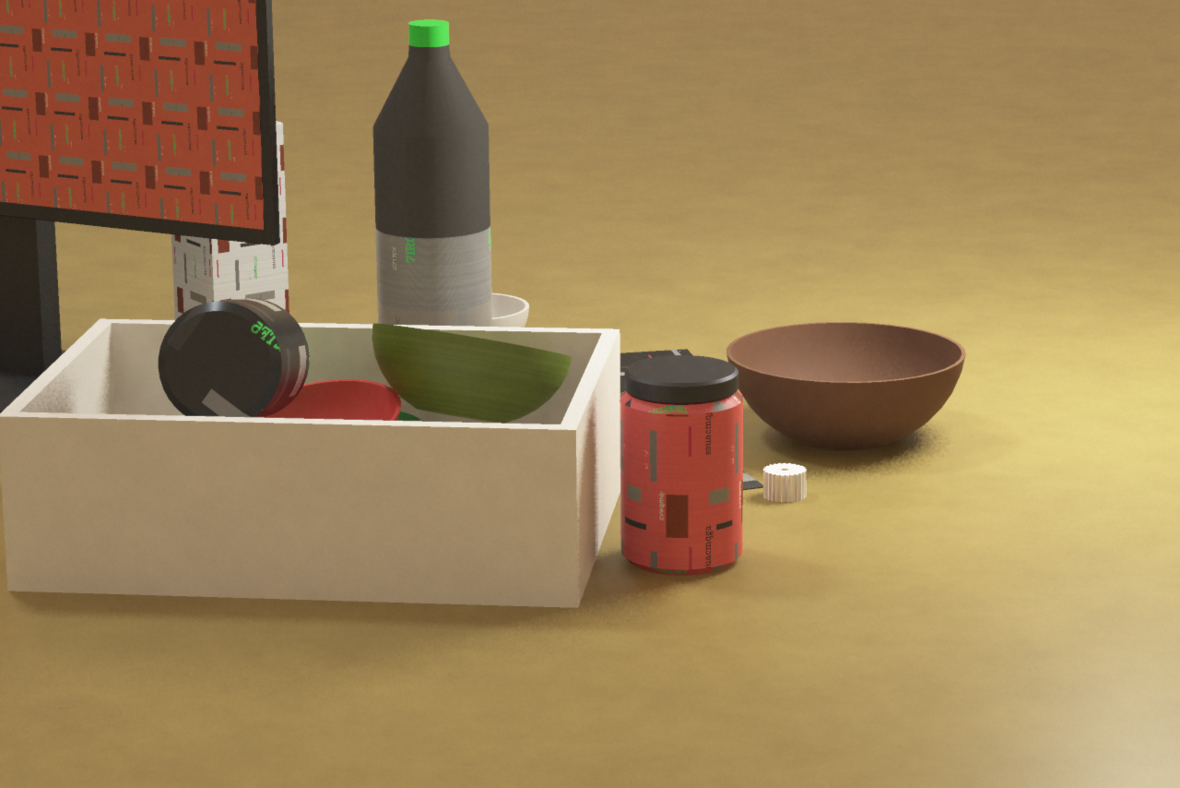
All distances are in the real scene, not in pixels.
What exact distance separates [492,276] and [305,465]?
91.7 cm

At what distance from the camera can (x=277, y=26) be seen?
444.9cm

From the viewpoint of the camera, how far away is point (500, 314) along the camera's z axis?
2.801m

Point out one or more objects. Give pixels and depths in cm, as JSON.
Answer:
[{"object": "gear", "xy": [784, 483], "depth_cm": 236.7}, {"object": "jar", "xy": [233, 359], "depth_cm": 218.9}]

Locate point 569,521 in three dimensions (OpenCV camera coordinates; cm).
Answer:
(-1.3, 8.2, 213.8)

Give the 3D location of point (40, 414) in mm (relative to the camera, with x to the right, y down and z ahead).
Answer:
(-359, 14, 2167)

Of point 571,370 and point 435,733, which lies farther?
point 571,370

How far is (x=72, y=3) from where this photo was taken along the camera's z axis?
256.7 cm

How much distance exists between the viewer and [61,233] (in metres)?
3.235

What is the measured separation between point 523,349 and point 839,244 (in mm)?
966

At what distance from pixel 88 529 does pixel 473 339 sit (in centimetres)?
28.5

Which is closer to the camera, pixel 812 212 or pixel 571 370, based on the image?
pixel 571 370

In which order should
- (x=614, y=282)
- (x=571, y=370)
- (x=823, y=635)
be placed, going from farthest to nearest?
(x=614, y=282), (x=571, y=370), (x=823, y=635)

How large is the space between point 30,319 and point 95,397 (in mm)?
331

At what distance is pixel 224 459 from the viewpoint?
215.4 cm

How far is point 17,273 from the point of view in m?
2.668

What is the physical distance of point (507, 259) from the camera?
10.208ft

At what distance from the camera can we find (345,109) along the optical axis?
3.860 m
